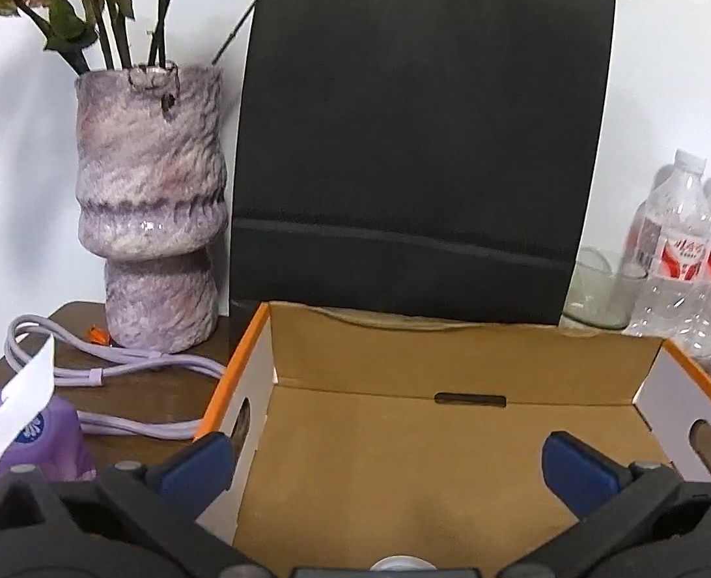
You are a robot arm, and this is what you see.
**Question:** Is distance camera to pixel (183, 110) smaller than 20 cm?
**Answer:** No.

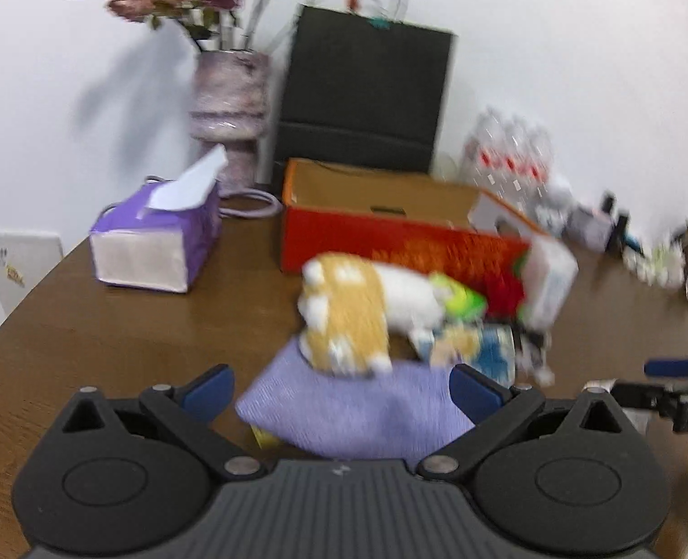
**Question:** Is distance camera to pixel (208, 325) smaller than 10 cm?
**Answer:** No.

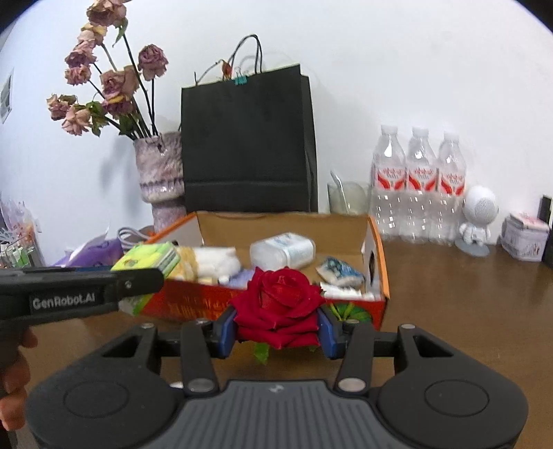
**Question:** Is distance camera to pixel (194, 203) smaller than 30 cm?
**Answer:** No.

